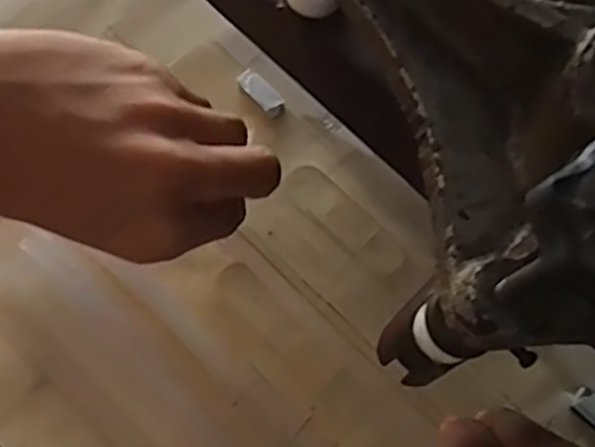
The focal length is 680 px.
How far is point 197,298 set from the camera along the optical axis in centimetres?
29.8

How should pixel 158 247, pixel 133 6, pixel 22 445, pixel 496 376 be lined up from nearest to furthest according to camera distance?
pixel 158 247 → pixel 22 445 → pixel 496 376 → pixel 133 6

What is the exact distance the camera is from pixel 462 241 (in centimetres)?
20.2

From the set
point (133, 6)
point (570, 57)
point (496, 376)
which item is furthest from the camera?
point (133, 6)

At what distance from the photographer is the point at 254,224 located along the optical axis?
315 millimetres

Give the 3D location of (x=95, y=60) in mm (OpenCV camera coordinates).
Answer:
(-66, -53, 220)

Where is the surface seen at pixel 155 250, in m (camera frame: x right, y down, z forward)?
(-0.048, 0.009, 0.227)

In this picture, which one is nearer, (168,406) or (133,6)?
(168,406)

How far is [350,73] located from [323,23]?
0.022 m

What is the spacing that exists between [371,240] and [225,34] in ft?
0.433

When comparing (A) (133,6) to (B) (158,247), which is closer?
(B) (158,247)

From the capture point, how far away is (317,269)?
12.41 inches

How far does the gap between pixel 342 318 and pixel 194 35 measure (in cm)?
16.5

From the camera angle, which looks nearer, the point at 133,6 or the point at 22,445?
the point at 22,445

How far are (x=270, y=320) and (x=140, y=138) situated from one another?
4.87 inches

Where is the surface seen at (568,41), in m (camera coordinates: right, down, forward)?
(0.075, -0.050, 0.198)

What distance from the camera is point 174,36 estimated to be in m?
0.350

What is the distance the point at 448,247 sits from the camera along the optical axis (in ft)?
0.663

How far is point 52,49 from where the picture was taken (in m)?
0.216

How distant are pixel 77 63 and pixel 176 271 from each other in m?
0.112

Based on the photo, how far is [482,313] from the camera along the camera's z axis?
0.184m

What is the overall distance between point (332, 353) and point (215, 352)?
5.2 cm

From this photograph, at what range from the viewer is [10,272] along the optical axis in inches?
11.30
